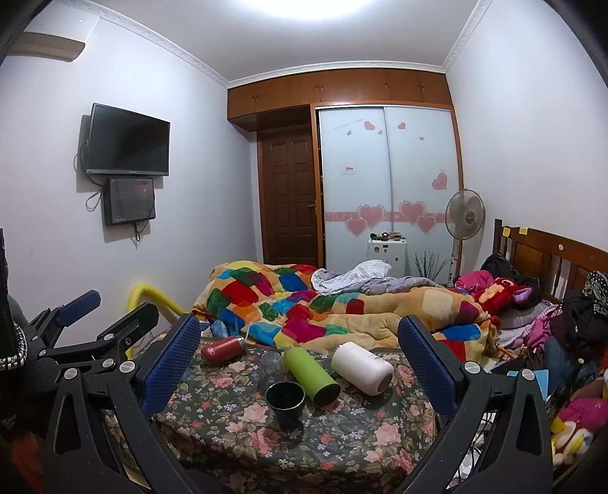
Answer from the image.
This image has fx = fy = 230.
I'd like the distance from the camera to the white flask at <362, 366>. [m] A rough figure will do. That's 0.44 m.
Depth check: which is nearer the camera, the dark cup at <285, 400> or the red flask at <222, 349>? Closer: the dark cup
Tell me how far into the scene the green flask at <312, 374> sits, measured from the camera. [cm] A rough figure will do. 46 cm or so.
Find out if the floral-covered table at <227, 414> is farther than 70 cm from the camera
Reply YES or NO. NO
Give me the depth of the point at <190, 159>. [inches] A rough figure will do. I'd say 75 in.
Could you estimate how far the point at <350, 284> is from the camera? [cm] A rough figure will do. 118 cm from the camera.
